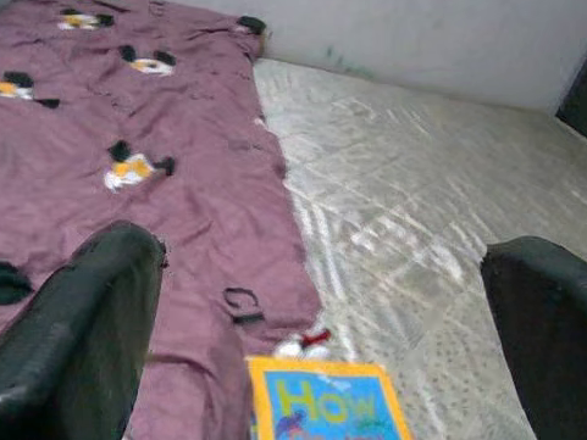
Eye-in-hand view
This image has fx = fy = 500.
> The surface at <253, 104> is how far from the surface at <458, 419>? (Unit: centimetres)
76.5 centimetres
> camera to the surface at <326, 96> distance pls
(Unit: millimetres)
1313 millimetres
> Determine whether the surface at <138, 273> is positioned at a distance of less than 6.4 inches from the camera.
yes
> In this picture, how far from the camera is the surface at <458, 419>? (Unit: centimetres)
53.3 centimetres
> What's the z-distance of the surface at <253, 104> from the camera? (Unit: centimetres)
108.2 centimetres
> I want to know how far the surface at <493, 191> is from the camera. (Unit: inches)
42.3 inches
